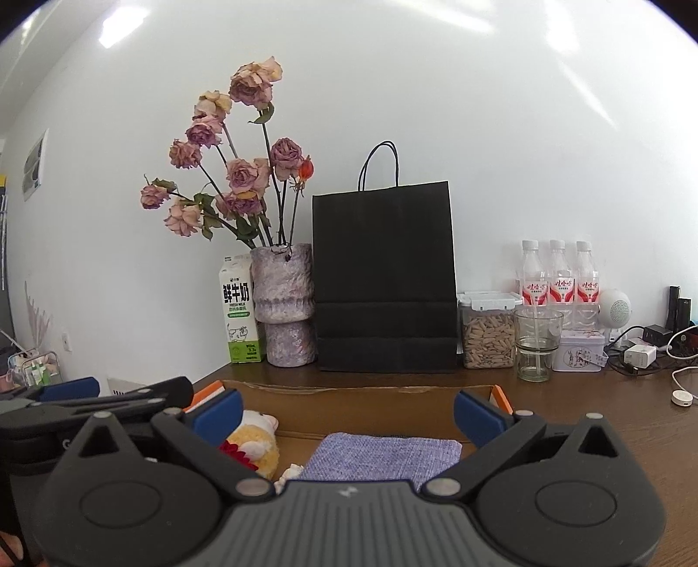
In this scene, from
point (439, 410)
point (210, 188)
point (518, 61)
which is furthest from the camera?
point (210, 188)

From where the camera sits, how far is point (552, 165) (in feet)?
1.680

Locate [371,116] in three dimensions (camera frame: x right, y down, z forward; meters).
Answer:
(0.045, -0.417, 0.590)

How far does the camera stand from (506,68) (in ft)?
1.594

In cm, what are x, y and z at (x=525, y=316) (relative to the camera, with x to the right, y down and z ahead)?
(27.9, 0.2, 46.1)

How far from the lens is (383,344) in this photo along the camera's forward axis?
0.564 m

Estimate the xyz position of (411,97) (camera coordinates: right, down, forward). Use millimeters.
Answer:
(129, -454, 559)

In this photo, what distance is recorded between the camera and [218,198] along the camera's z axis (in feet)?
1.991

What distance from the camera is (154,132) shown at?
741 millimetres

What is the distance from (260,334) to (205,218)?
0.877 feet

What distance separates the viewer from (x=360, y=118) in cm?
59.7

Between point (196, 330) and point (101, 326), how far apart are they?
53.8 centimetres

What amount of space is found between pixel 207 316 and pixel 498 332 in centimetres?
69.1

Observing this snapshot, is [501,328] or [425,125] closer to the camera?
[501,328]

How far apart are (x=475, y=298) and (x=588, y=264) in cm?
26.1

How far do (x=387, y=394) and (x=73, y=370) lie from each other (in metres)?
1.581

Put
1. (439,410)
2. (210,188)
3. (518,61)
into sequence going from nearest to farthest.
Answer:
(439,410)
(518,61)
(210,188)

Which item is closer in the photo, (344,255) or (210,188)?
(344,255)

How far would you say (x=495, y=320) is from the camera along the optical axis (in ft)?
1.670

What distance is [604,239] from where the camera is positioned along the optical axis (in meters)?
0.507

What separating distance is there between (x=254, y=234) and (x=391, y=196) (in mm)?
270

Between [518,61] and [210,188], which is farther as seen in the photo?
[210,188]

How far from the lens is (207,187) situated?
720mm
